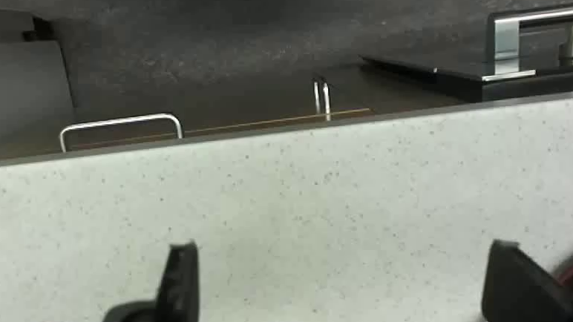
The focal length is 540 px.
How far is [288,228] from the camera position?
36.4cm

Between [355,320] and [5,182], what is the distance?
25.7 cm

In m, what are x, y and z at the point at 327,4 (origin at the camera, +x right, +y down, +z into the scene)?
(0.086, -0.338, 1.224)

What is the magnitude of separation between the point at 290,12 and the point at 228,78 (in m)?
0.197

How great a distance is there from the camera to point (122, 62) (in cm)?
122.9

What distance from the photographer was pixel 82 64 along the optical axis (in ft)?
4.019

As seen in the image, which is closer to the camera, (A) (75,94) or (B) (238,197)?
(B) (238,197)

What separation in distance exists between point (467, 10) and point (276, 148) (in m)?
1.018

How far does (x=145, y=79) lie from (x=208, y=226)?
0.947 metres

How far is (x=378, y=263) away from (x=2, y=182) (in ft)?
0.847

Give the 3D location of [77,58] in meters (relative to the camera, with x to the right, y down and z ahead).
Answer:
(-0.477, -0.235, 1.222)

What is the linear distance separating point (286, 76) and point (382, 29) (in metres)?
0.229

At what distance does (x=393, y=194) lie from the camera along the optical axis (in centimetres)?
36.1

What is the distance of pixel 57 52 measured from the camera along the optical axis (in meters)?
1.189

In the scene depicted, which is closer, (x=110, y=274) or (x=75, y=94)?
(x=110, y=274)

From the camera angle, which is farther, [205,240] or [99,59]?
[99,59]

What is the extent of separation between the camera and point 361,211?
36.3 centimetres

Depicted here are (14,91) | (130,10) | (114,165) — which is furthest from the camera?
(130,10)

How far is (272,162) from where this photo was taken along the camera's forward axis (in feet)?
1.160

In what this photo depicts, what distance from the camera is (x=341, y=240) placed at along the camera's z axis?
0.367m

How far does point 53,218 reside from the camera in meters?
0.355

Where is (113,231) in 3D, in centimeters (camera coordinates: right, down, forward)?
(-11.7, 4.8, 35.9)

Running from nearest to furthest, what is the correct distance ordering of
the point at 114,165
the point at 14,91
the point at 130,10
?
the point at 114,165
the point at 14,91
the point at 130,10
